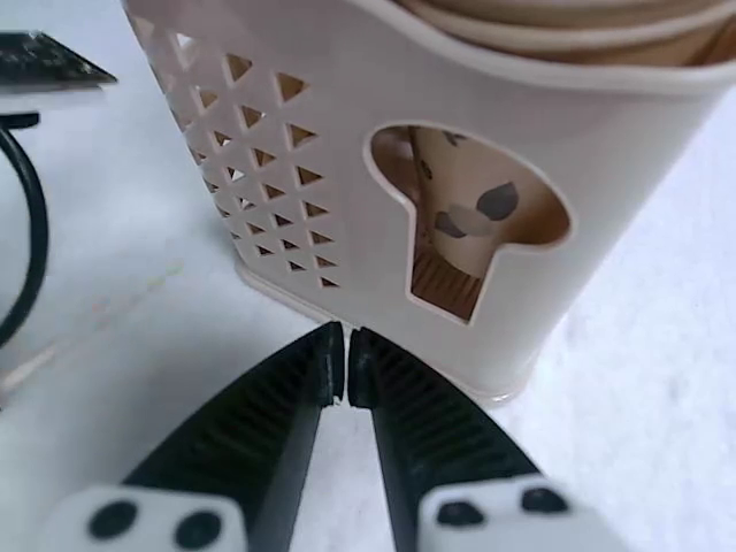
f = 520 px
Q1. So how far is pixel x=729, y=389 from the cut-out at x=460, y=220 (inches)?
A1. 6.1 in

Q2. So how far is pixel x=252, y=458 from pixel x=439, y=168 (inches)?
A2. 3.1 in

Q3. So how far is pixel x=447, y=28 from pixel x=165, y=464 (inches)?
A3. 3.4 in

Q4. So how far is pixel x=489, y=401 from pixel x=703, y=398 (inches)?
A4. 3.4 in

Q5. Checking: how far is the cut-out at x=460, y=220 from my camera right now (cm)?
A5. 13.8 cm

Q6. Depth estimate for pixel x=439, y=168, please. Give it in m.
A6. 0.126 m

